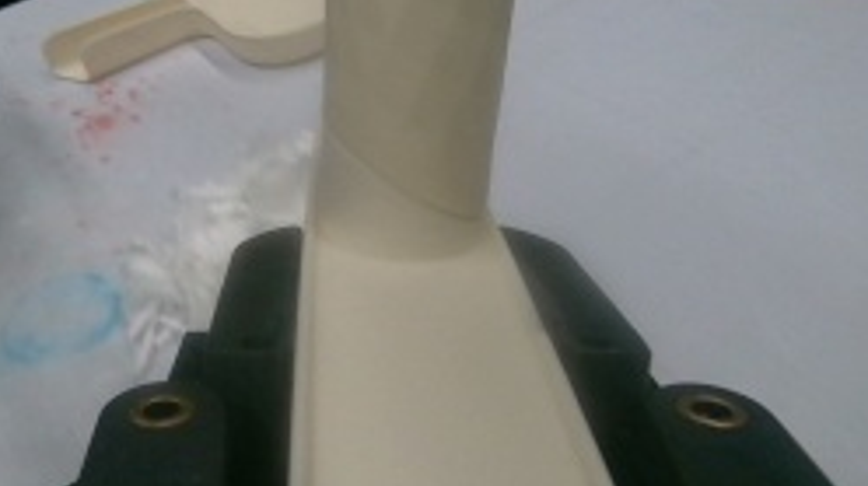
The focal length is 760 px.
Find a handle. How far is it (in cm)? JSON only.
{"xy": [92, 50], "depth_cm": 40.6}
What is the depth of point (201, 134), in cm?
36.5
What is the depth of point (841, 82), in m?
0.32
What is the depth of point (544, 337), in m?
0.09
